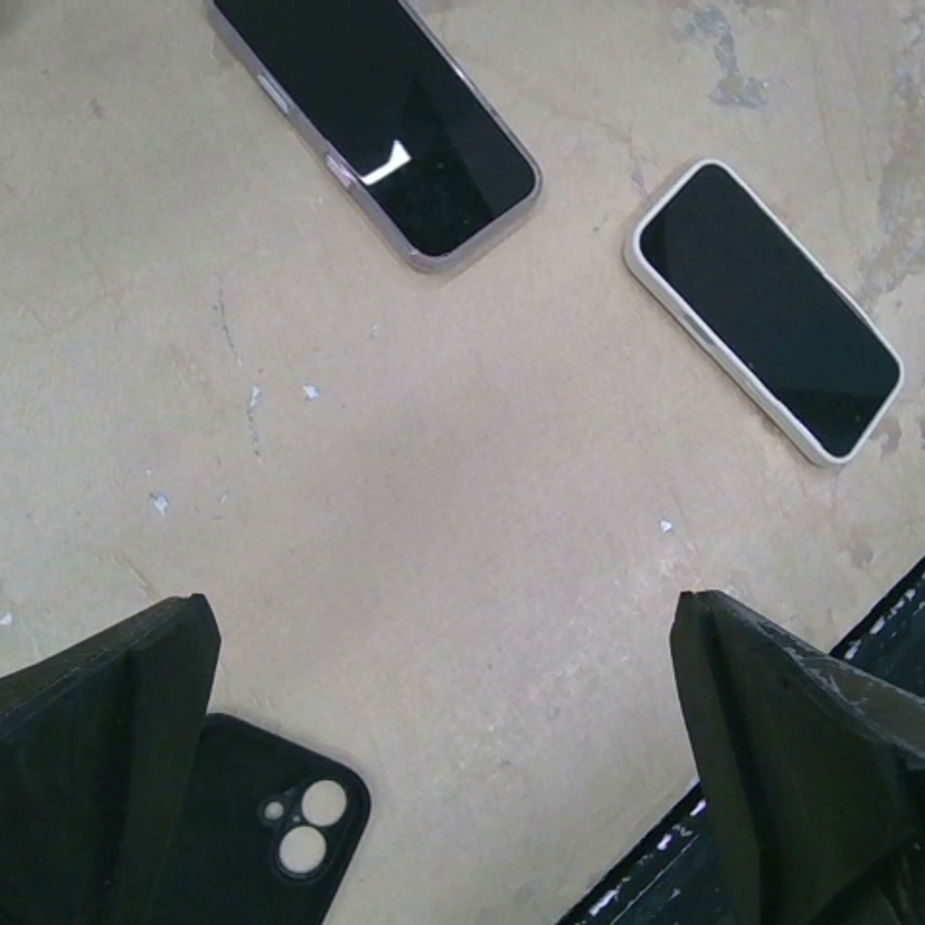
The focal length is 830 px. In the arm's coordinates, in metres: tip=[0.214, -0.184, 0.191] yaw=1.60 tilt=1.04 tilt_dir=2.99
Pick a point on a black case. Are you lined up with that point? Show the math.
Black case: pixel (280, 819)
Going straight down, the gripper lands at: (331, 618)
Offset right in the picture ~ -0.015 m
Offset up in the picture ~ -0.073 m
Picture right, in the arm's axes = (cos(yaw), sin(yaw)) = (cos(1.60), sin(1.60)) = (-0.029, 1.000)
Picture up, in the arm's axes = (-sin(yaw), cos(yaw)) = (-1.000, -0.029)
Move = offset right * picture right + offset up * picture up = -0.015 * (-0.029, 1.000) + (-0.073) * (-1.000, -0.029) = (0.073, -0.013) m
Goal = tip + move = (0.214, -0.184) + (0.073, -0.013) = (0.287, -0.197) m
Distance to move = sqrt(0.073**2 + (-0.013)**2) = 0.074 m
Lined up (within 0.02 m)? 0.074 >= 0.02, so no
